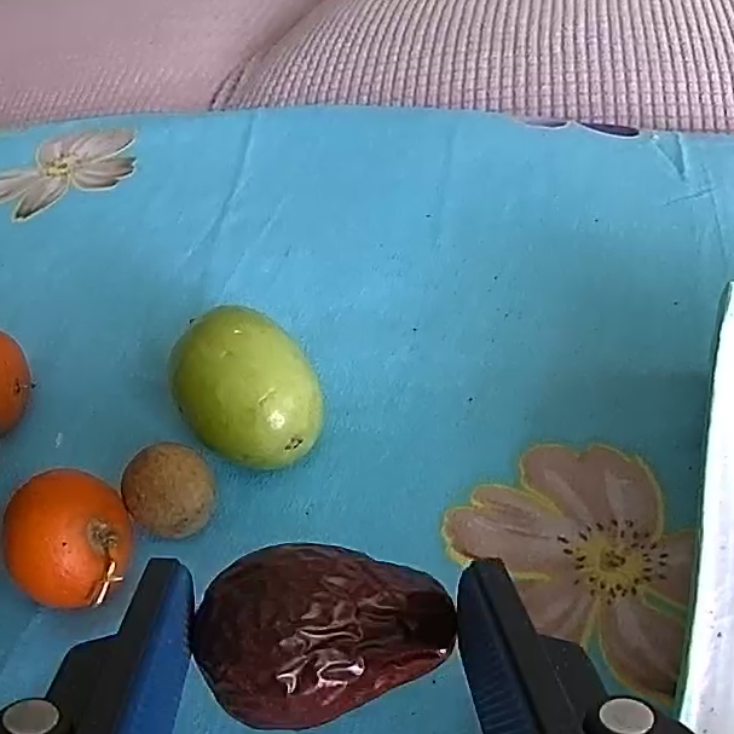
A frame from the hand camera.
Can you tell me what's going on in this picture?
A gripper is at a wrinkled, dark reddish-brown fruit on a blue floral cloth, with a green fruit, a small round brown one and some orange ones nearby.
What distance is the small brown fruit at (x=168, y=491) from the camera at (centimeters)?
Approximately 18.8 cm
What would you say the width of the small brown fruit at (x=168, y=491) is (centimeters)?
Approximately 2.5 cm
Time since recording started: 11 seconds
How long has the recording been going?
It has been going for 11 seconds.
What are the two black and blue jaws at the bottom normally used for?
They are used for grasping and holding objects.
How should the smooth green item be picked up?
Grip it gently around its sides so it doesn't bruise or roll away.
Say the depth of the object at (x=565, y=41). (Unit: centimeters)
Approximately 36.5 cm
